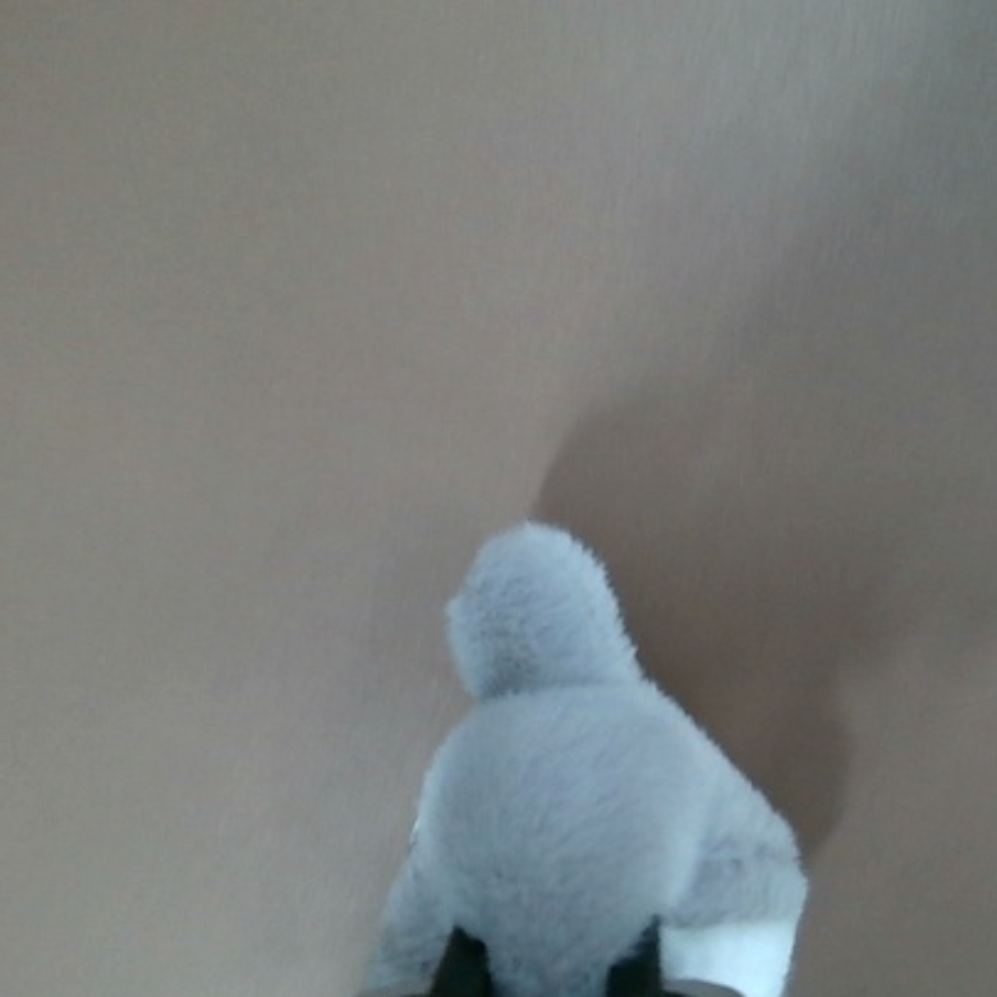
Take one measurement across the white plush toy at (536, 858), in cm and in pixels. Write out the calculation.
Real span ≈ 6.7 cm
Endpoints: (369, 979), (706, 738)
Span in the image = sqrt((706 - 369)^2 + (979 - 738)^2) = 414 px
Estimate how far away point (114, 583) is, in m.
0.216
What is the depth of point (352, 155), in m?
0.186
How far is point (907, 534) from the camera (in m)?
0.192
